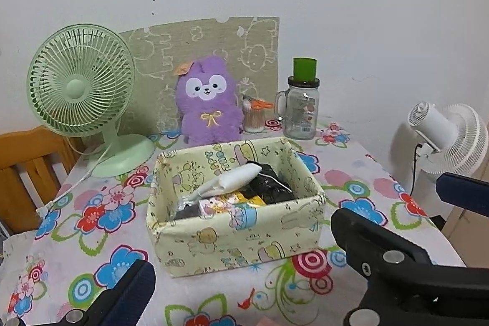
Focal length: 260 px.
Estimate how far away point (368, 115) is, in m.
0.755
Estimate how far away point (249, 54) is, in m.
0.579
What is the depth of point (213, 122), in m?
0.528
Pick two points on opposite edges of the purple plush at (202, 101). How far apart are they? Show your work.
True span ≈ 13.9 cm
Edges: (177, 106), (238, 95)
Span in pixels = √((238 - 177)² + (106 - 95)²) = 62 px
